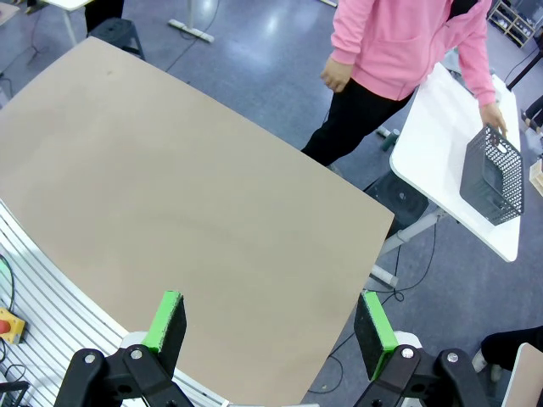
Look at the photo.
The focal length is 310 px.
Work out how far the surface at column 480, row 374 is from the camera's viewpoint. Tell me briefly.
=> About 4.9 feet from the camera.
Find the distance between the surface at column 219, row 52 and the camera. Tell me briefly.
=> Estimated at 7.1 feet.
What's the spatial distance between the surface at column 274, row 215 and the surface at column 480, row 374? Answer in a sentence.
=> I'd say 6.3 feet.
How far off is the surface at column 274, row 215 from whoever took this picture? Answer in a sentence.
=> It's 2.3 feet away.
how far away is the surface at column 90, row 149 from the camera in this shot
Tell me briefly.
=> Somewhere near 2.3 feet.
